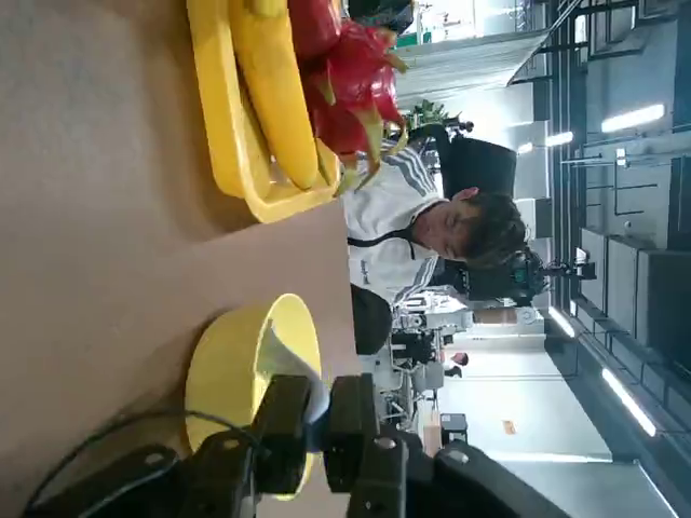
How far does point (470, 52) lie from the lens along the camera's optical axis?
18.386 feet

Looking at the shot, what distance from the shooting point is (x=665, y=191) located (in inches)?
195.27

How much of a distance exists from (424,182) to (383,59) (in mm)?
754

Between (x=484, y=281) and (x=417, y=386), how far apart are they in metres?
3.803

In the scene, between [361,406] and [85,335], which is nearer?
[361,406]

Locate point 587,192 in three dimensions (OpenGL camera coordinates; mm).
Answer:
(3408, 1012, -5913)

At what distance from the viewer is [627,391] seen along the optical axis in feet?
14.885

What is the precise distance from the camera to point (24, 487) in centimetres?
13.8

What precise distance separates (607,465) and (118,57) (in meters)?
6.707

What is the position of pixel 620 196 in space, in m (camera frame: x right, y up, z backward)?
(3.738, 0.918, -5.704)

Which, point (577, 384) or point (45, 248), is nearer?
point (45, 248)

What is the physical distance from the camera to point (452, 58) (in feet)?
18.628

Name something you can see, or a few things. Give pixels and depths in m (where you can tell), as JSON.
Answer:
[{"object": "yellow bowl", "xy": [233, 372], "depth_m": 0.207}, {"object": "spoon", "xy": [285, 360]}, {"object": "striped shirt", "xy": [405, 232], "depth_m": 1.093}]

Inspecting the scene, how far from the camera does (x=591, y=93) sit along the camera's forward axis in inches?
235.41

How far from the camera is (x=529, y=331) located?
643.8cm

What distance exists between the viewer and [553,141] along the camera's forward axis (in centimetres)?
585.2

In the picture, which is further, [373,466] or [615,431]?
[615,431]

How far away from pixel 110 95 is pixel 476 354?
6779mm
